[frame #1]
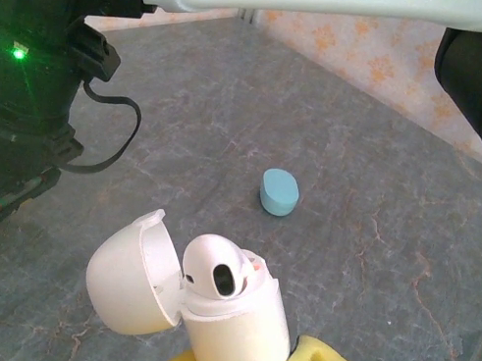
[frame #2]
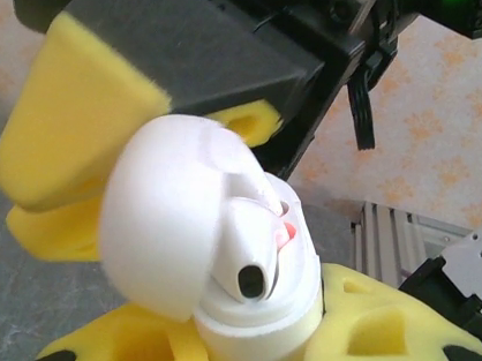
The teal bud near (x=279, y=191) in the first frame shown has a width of 4.3 cm.
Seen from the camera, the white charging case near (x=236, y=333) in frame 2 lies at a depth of 6.1 cm.
